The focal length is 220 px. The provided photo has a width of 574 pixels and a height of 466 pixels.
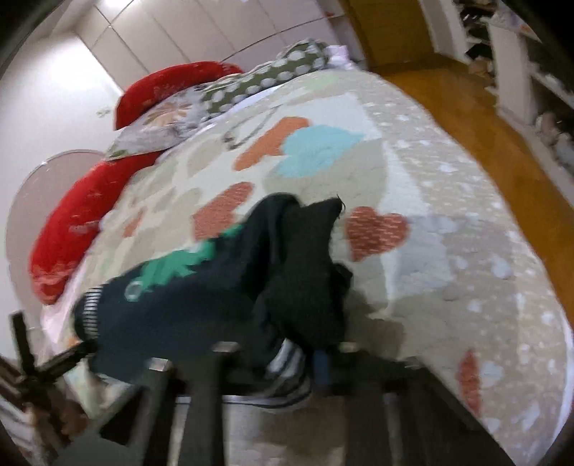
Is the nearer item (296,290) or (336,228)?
(296,290)

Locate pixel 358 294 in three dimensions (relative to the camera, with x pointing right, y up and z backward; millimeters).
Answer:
(44, -28, -121)

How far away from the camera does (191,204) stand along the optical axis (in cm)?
28.8

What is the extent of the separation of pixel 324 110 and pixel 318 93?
0.104 m

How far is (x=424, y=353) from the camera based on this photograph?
0.281 feet

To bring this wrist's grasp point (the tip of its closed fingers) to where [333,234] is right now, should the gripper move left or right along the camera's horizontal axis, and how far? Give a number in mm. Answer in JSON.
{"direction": "right", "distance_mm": 34}

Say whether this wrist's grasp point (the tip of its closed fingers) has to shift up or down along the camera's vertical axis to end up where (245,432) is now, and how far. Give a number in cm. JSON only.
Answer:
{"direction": "down", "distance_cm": 7.6}

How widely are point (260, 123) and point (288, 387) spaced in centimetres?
36.7

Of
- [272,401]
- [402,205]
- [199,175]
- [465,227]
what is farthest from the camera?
[199,175]

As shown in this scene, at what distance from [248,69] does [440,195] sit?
211.9 centimetres

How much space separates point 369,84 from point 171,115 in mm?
652

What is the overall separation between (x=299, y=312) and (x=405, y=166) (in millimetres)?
146

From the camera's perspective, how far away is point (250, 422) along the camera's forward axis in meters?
0.100

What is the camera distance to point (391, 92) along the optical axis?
0.819 ft

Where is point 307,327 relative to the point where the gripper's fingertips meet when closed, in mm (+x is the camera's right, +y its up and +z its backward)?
(10, 0, 35)

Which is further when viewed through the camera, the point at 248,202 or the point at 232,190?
the point at 232,190

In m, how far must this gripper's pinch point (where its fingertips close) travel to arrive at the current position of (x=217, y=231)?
0.122

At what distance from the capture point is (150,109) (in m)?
0.624

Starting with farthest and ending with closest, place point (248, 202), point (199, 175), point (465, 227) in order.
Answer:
point (199, 175) > point (248, 202) > point (465, 227)

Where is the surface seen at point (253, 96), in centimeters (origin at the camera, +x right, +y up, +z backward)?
(-8.5, 42.1, -51.2)

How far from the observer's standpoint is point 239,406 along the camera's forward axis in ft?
0.358

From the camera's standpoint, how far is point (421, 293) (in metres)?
0.103

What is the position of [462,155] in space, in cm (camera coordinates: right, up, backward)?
(17.1, 8.7, -14.5)

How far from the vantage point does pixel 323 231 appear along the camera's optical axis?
0.113m

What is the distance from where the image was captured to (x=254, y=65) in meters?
1.460

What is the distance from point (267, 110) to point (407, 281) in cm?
38.2

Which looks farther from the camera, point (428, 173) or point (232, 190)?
point (232, 190)
